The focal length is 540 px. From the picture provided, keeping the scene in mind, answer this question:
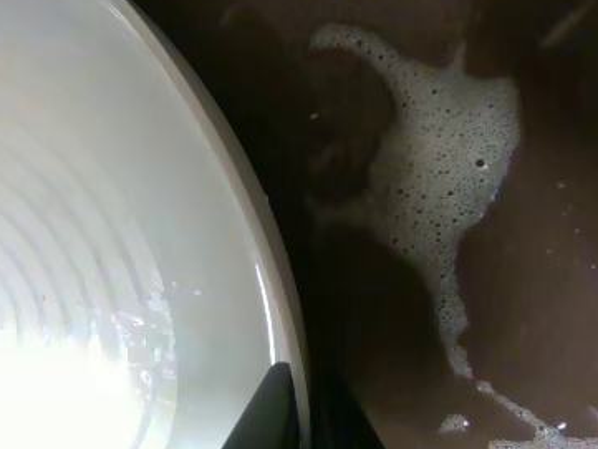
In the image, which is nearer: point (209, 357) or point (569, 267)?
point (569, 267)

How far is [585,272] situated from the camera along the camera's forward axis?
80 mm

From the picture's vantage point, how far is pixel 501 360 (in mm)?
89

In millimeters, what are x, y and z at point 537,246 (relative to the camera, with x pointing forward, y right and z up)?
(81, 36, -3)

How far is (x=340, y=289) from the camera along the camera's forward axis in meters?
0.10

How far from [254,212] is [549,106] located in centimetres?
5.0

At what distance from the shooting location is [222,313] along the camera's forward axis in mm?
103

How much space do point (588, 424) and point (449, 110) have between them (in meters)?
0.06

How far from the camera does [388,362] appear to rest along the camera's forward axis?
0.10m

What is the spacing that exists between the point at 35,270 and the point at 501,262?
0.313 feet

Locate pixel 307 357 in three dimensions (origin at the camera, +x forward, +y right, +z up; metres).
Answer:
(0.100, 0.002, -0.024)

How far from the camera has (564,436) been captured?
89 millimetres

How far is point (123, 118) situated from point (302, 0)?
0.04m

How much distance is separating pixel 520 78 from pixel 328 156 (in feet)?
0.10

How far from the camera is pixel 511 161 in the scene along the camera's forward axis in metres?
0.08

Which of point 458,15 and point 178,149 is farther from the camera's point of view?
point 178,149

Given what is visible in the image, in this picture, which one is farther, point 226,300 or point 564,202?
point 226,300

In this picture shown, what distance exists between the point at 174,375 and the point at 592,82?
92 mm

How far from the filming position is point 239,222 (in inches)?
3.80

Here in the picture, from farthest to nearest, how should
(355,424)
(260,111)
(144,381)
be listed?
(144,381) → (260,111) → (355,424)

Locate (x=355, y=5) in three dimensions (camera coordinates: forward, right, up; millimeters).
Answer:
(81, 9, 34)

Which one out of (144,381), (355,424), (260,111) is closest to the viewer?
(355,424)

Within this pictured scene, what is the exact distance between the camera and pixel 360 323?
0.10m
